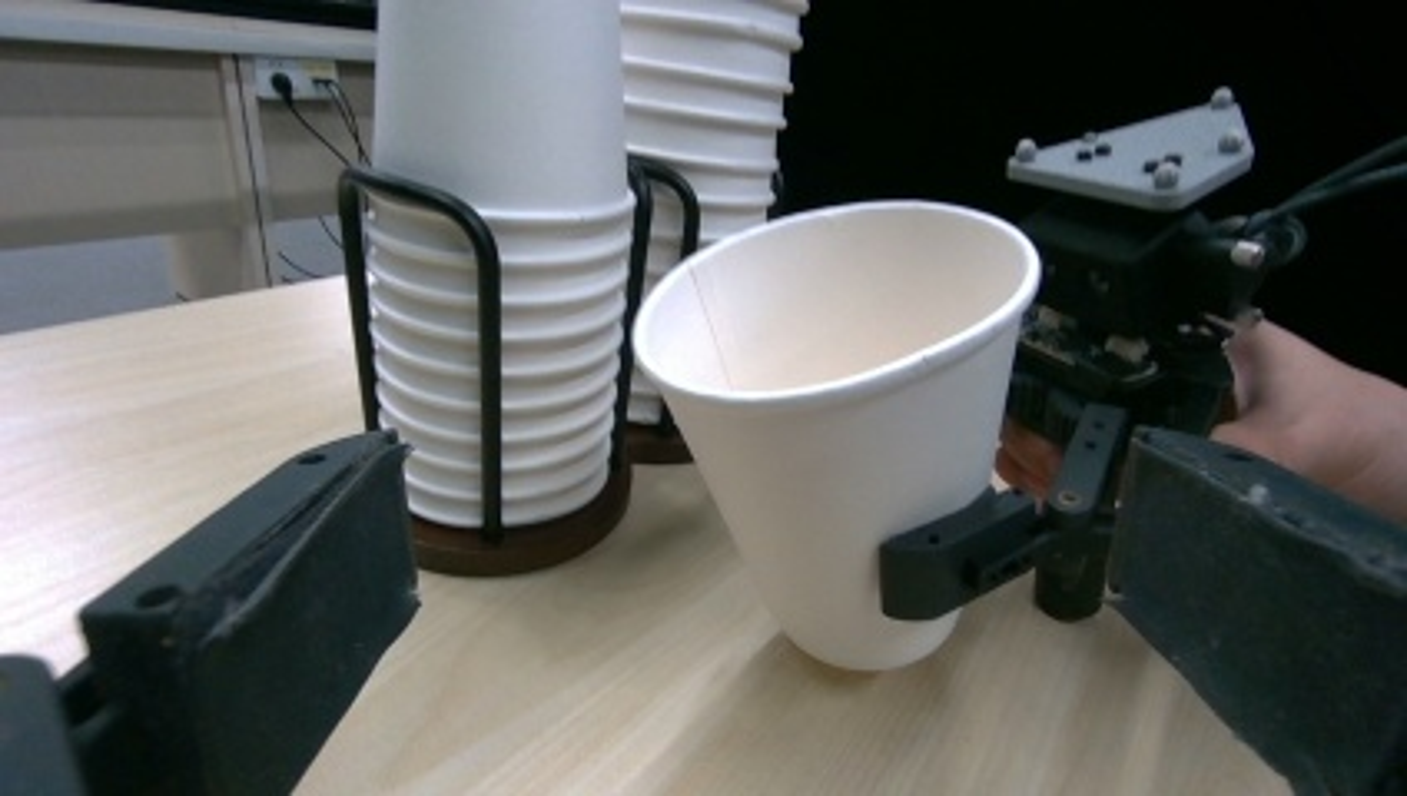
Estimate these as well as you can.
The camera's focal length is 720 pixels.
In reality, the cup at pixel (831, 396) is 3 inches wide.
